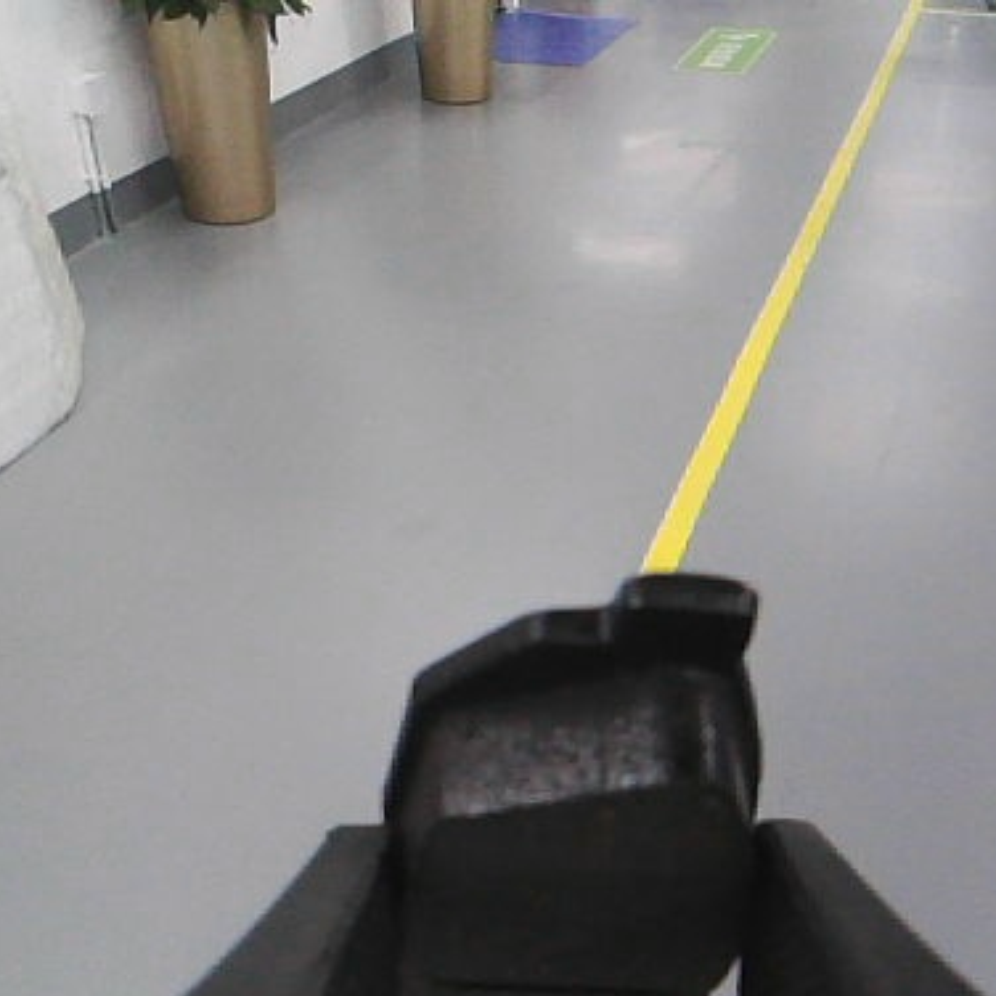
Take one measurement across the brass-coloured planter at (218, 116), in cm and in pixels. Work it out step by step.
True span ≈ 25.3 cm
Endpoints: (166, 124), (268, 109)
Span in the image = √((268 − 166)² + (124 − 109)²) = 103 px
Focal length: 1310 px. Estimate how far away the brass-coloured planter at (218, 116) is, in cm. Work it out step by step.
Depth = focal length × true span / span in the image = 1310 × 25.3 / 103 = 321.8 cm
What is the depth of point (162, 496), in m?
2.239
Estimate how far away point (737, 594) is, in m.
0.129
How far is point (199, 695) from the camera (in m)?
1.790
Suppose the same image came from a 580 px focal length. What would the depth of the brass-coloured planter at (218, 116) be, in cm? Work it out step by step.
Depth = focal length × true span / span in the image = 580 × 25.3 / 103 = 142.5 cm
